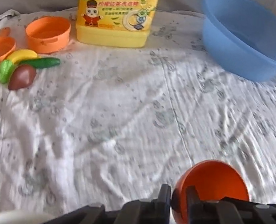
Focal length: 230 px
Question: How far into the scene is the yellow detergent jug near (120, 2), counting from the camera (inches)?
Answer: Around 15.0 inches

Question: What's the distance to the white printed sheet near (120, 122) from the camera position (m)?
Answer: Around 0.333 metres

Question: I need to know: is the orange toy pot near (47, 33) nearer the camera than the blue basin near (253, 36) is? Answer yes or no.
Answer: Yes

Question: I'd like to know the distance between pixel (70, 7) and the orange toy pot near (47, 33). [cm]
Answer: Around 13.7 centimetres

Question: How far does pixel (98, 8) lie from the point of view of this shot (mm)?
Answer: Around 387 millimetres

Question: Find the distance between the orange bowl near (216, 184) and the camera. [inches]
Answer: Around 6.2 inches

